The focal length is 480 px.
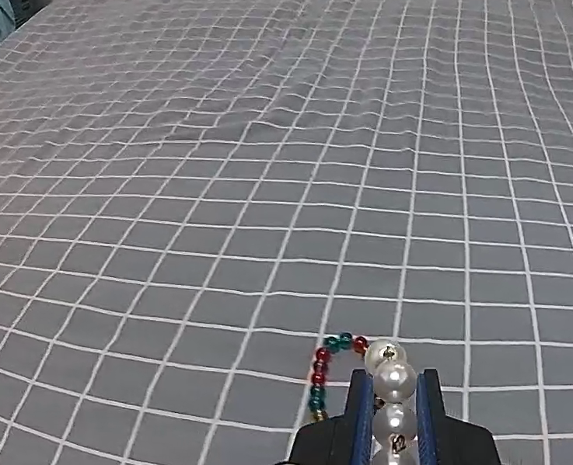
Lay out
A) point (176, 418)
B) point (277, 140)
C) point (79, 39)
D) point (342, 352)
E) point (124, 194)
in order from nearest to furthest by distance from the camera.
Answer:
1. point (176, 418)
2. point (342, 352)
3. point (124, 194)
4. point (277, 140)
5. point (79, 39)

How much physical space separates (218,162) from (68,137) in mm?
254

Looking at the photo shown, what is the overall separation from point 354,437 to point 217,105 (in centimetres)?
58.1

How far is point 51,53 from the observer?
87.1 centimetres

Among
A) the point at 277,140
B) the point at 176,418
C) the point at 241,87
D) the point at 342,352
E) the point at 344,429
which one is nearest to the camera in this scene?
the point at 344,429

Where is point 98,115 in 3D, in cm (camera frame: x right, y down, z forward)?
(-28.0, -17.0, 64.8)

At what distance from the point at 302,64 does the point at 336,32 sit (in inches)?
5.20

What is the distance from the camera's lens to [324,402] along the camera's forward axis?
0.277 metres

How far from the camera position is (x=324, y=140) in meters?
0.532

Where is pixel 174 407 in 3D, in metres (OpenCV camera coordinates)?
(-0.075, 0.107, 0.284)

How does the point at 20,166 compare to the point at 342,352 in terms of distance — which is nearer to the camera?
the point at 342,352

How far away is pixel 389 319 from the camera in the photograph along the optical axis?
32.4 cm

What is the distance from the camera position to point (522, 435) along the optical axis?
23.8cm

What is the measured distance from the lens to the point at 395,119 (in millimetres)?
559

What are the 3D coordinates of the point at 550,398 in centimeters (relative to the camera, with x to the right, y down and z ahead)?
(16.1, 10.5, 25.3)

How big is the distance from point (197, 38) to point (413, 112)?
449mm

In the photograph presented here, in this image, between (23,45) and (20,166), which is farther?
(23,45)

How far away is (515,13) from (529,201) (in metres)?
0.551

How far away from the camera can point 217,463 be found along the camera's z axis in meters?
0.251

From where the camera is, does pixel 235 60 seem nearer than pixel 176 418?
No

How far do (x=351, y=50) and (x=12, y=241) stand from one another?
0.561m

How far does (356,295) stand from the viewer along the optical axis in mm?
346

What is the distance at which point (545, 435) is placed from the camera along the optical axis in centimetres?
23.5
